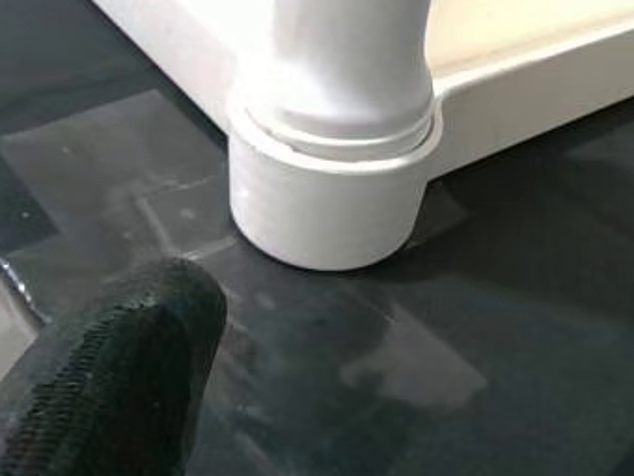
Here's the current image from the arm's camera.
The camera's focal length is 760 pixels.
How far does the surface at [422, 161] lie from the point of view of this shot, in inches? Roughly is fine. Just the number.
7
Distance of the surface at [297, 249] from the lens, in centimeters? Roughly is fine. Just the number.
20
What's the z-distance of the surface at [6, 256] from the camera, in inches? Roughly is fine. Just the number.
8
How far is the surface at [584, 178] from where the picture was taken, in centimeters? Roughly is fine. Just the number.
25
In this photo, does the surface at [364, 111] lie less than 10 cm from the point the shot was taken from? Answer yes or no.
no
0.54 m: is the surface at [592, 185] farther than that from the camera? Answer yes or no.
no
